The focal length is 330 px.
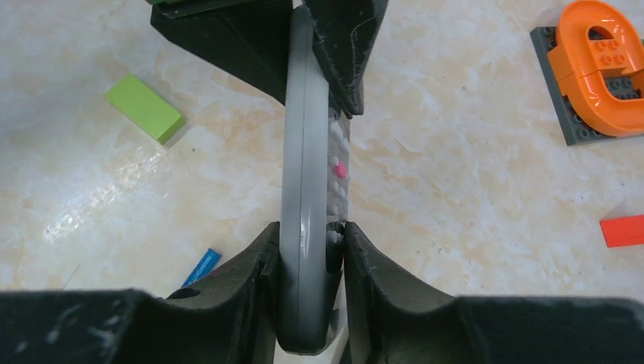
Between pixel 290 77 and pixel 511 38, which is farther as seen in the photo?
pixel 511 38

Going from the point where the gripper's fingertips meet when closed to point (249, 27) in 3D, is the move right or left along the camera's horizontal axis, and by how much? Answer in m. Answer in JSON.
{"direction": "left", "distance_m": 0.019}

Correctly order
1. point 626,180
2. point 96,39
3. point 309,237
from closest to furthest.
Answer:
point 309,237
point 96,39
point 626,180

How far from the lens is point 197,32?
9.6 cm

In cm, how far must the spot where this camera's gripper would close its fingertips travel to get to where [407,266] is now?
13.9

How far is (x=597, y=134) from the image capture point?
0.316 metres

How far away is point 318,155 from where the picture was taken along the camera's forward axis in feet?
0.375

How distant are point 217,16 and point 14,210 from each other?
222 mm

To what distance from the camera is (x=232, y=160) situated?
25.1cm

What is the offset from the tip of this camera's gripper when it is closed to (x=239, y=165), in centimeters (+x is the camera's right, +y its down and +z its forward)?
(-5.9, -3.5, 10.2)

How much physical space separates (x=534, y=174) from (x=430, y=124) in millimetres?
110

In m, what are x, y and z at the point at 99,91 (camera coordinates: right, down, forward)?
(-0.166, -0.069, 0.242)

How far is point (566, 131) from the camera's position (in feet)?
1.043

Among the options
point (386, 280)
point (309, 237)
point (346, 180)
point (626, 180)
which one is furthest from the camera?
point (626, 180)

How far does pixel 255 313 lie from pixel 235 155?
19.5cm

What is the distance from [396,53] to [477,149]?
115 mm

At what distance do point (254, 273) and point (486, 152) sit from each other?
0.900 ft

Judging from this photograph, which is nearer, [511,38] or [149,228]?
[149,228]

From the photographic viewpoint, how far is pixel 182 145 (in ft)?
0.806

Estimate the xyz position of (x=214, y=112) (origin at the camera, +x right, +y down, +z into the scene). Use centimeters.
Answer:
(-8.4, -5.6, 25.6)

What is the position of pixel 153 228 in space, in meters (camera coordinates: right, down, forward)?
(-0.118, 0.031, 0.229)

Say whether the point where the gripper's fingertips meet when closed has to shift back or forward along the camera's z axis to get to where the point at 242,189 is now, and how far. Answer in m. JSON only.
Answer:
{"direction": "forward", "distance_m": 0.098}

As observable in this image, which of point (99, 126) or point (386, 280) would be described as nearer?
point (386, 280)

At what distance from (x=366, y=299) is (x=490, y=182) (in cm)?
26.4

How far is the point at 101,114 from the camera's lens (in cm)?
23.9

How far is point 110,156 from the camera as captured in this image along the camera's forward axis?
234 millimetres

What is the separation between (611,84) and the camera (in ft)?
1.092
